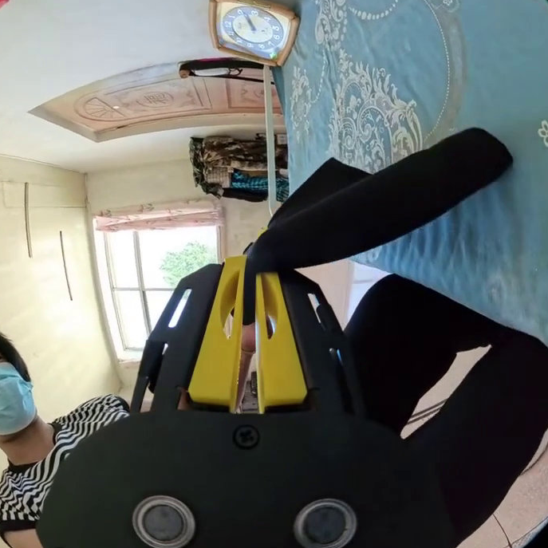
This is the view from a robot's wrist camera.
Q: What depth would a depth sensor at the camera report for point (210, 285)?
[A] 0.060 metres
[B] 0.095 metres
[C] 0.149 metres
[D] 0.235 metres
A: [B]
Q: Need depth of point (118, 198) from the camera.
[A] 1.127 metres
[B] 0.561 metres
[C] 2.262 metres
A: [C]
Q: whether point (385, 132) is farther from the viewer than point (213, 84)
[A] Yes
[B] No
A: [B]
Q: Estimate the real-world distance between point (195, 321) and point (195, 147).
[A] 1.157 metres
[B] 2.082 metres
A: [B]
Q: Determine the distance from point (213, 84) to point (175, 185).
[A] 7.101 metres
[B] 1.553 metres
[C] 3.321 metres
A: [B]
Q: Camera distance of point (195, 321)?
[A] 0.079 metres
[B] 0.146 metres
A: [A]
Q: quick q: point (195, 147) farther from cam than point (175, 185)?
[A] No
[B] Yes
A: [A]
